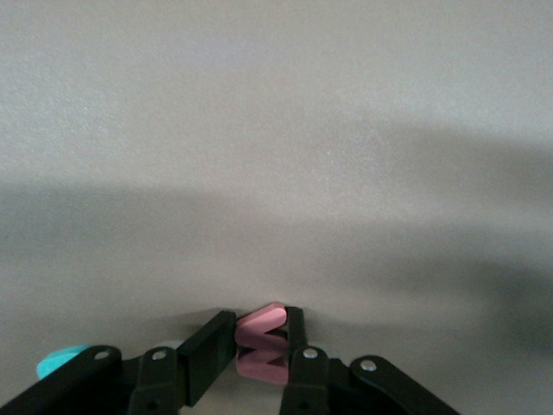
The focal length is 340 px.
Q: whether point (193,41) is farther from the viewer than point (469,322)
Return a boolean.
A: false
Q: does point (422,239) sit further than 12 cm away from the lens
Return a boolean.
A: true
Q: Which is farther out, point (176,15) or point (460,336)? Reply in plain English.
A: That would be point (460,336).
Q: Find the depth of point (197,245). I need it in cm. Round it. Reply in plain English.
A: I'd estimate 15 cm.
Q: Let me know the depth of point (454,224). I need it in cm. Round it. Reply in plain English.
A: Its depth is about 16 cm.
